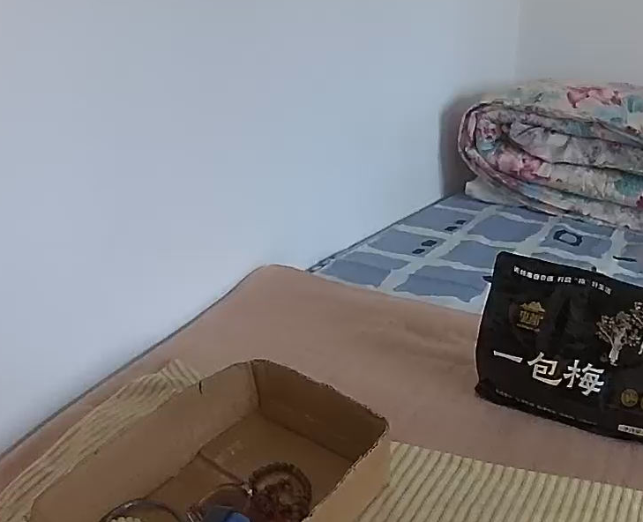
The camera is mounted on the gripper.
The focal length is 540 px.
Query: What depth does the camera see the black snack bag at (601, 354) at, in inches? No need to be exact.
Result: It's 18 in away.
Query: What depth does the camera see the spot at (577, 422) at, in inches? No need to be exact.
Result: It's 18 in away.
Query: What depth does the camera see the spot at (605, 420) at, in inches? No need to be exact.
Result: It's 18 in away.
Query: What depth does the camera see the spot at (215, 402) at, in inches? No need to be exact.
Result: It's 19 in away.
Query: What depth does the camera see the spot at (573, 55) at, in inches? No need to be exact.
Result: It's 58 in away.
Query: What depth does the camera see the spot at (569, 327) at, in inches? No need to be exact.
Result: It's 18 in away.
